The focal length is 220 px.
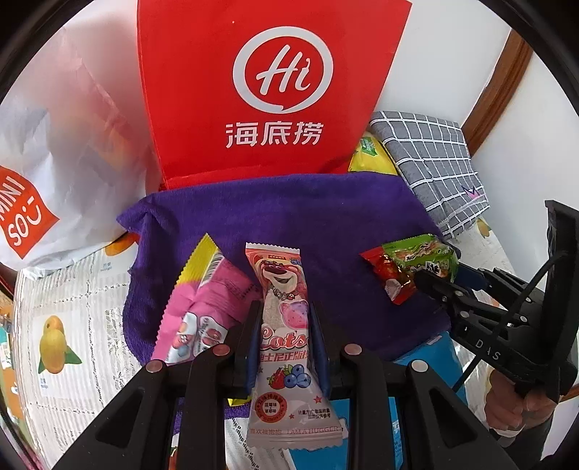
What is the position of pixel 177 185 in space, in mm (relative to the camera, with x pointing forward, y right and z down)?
(201, -110, -67)

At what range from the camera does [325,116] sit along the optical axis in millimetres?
185

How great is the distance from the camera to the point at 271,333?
95mm

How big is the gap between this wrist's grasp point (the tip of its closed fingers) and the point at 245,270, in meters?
0.086

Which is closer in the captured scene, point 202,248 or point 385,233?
point 202,248

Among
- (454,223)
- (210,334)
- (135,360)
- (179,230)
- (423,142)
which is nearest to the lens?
(210,334)

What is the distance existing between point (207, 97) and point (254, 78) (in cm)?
4.0

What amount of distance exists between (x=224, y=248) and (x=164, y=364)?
0.513 ft

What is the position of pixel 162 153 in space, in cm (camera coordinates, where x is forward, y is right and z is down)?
(16.5, -11.1, -8.8)

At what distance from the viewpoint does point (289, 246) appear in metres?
0.227

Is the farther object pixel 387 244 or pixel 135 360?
pixel 387 244

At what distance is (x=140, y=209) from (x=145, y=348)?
0.130 meters

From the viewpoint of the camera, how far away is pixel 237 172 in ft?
0.714

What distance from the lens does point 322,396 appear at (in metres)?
0.072

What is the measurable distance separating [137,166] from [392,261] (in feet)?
0.909

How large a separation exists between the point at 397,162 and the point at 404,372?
0.299 m

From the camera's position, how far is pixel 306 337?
94mm

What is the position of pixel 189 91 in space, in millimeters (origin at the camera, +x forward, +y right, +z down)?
(126, -73, -122)

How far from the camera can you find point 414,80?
25.9cm

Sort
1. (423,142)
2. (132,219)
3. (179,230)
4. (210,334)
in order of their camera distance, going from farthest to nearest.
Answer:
(423,142) → (179,230) → (132,219) → (210,334)

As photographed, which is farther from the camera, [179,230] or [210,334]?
[179,230]

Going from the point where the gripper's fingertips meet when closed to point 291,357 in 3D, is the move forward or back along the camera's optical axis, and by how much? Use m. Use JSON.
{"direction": "back", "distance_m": 0.044}

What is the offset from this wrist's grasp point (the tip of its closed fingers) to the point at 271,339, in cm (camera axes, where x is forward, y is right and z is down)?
(-3.8, -0.6, 0.4)

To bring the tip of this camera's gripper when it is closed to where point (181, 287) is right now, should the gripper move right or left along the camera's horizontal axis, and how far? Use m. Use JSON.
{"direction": "left", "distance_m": 0.060}

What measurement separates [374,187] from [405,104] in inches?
8.67

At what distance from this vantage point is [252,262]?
133 mm

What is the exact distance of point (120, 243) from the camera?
197 millimetres
